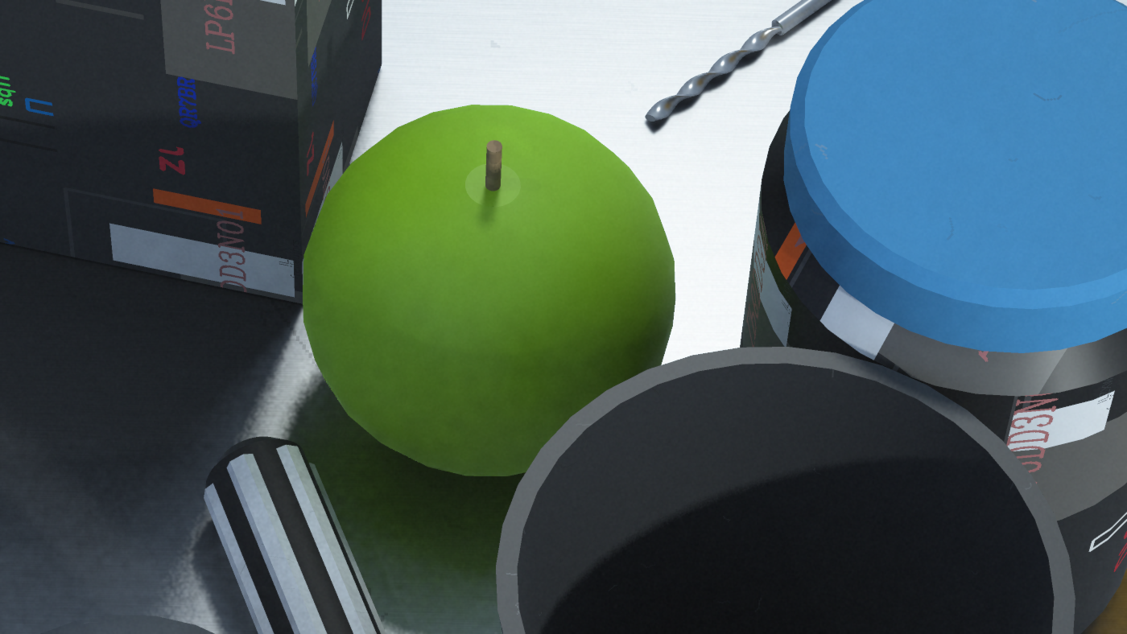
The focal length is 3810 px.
<question>please estimate depth for the point at 419,410</question>
<answer>about 621 millimeters</answer>
<question>Find the distance between the point at 938,430 and the camera.</question>
<answer>about 557 millimeters</answer>
<question>Estimate how far from the lens the point at 939,359 is.</question>
<answer>about 562 millimeters</answer>
